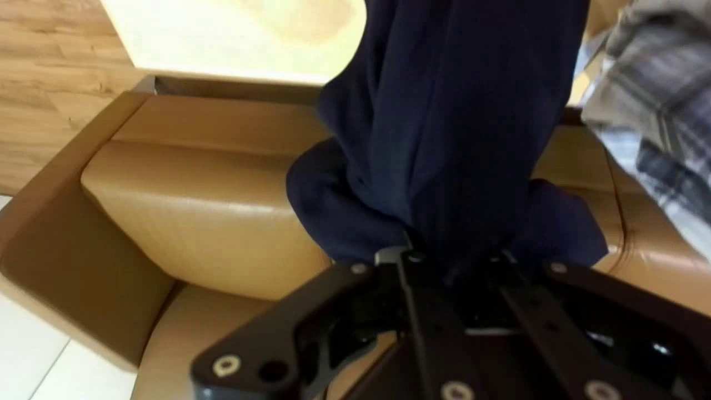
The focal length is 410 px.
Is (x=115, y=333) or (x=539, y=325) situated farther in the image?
(x=115, y=333)

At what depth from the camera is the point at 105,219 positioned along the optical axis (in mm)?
965

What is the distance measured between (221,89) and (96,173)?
1.087 ft

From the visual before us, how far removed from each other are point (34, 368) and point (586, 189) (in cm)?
169.5

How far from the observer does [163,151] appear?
86.4cm

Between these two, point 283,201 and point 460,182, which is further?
point 283,201

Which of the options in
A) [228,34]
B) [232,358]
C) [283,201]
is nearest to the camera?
[232,358]

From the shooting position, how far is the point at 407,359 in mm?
87

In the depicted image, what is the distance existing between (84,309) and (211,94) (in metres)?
0.606

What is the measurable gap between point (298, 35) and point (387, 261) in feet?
1.545

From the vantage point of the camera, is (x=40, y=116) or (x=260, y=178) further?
(x=40, y=116)

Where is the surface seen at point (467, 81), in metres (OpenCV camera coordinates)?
(0.036, -0.039, 0.133)

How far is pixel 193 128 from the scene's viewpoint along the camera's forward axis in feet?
2.951

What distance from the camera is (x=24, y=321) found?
56.33 inches

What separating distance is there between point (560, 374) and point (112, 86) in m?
1.564

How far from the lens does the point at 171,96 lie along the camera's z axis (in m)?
0.988

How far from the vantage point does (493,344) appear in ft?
0.302

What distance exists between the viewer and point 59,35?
1220 mm

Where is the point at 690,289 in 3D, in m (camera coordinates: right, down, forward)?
(0.614, 0.164, 0.755)

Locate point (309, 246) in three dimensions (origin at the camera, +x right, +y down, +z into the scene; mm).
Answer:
(-106, 100, 882)

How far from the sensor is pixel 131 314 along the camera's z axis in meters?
1.124

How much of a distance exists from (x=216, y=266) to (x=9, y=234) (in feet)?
1.361

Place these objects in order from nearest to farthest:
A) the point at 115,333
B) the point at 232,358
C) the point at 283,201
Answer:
the point at 232,358
the point at 283,201
the point at 115,333
